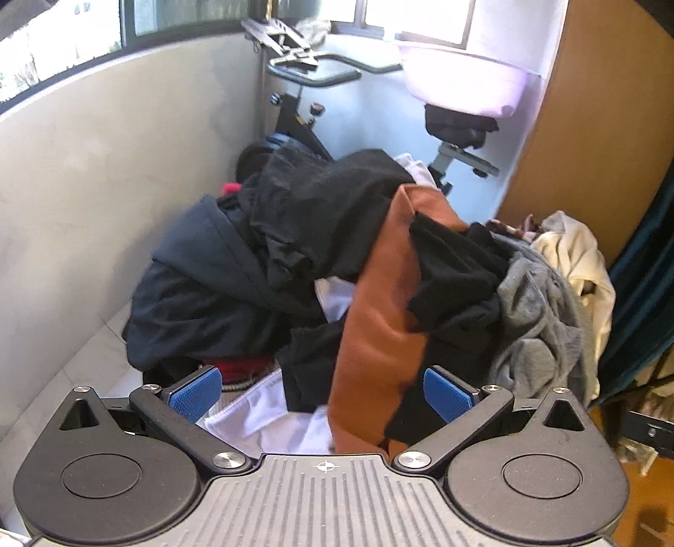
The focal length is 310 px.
**Question:** What's the z-distance of the pale wall at (x=84, y=189) from the camera? (Unit: mm)
If something is missing from the image, reply 'unknown'.
**Answer:** approximately 774 millimetres

**Question:** Find the distance between the rust-orange garment and the camera. (Unit: mm)
If something is missing from the image, reply 'unknown'.
**Answer:** approximately 397 millimetres

**Question:** Can you tell how far the exercise bike at (x=289, y=117) is from the camera? (Unit: mm)
If something is missing from the image, reply 'unknown'.
**Answer:** approximately 1017 millimetres

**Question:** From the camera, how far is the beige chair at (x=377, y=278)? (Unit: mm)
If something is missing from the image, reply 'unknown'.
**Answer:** unknown

**Question:** At which pixel can you see a cream garment, and how far away, in mm? If something is missing from the image, reply 'unknown'.
**Answer:** (x=577, y=252), 413 millimetres

